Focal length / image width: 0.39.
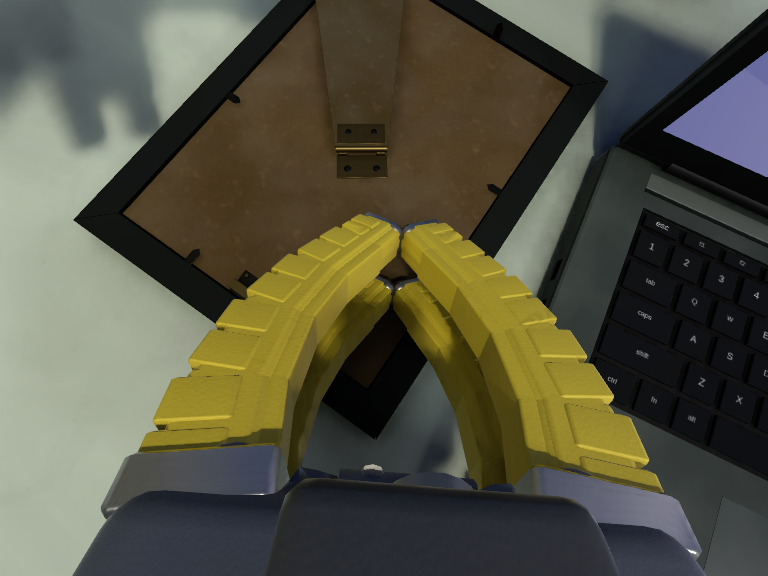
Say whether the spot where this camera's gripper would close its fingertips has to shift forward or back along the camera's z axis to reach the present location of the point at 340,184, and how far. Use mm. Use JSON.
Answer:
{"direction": "forward", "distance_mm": 29}

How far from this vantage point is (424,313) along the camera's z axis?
0.440 ft

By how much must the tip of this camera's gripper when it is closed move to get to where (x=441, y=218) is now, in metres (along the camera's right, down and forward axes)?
(0.026, -0.027, 0.028)

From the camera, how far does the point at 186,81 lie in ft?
0.647

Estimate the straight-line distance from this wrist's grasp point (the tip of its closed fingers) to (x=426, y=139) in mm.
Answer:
84

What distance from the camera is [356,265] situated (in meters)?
0.105

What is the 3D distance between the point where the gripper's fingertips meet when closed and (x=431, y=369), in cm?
6.5

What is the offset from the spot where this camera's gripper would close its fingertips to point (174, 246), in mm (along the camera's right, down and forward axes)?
(-114, -10, 19)

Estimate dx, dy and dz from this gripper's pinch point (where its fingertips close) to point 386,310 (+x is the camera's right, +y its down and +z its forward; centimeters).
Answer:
(-0.4, 2.2, 0.4)

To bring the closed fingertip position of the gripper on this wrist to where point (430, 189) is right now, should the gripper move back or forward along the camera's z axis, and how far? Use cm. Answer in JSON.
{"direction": "forward", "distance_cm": 3.1}

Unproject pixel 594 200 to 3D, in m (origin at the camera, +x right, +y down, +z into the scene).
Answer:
(0.117, -0.049, 0.177)

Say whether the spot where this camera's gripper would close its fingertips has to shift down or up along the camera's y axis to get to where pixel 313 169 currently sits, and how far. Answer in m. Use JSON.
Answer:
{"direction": "up", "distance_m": 0.054}

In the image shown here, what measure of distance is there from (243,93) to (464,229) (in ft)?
0.484

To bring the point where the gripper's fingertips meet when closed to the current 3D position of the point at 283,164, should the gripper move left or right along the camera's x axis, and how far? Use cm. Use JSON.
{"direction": "left", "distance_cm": 6.1}

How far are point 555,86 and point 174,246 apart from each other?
23.6 centimetres

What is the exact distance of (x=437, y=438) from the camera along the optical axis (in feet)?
0.551

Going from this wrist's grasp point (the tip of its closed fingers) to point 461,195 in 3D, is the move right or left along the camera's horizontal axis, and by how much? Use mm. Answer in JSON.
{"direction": "right", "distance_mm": 37}

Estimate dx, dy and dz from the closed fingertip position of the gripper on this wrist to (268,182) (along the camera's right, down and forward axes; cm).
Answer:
(-6.8, -4.6, 2.7)

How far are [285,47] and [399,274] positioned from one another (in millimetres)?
152

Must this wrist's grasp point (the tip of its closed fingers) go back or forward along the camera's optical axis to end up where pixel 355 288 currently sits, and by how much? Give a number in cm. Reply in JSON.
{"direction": "back", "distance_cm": 3.6}
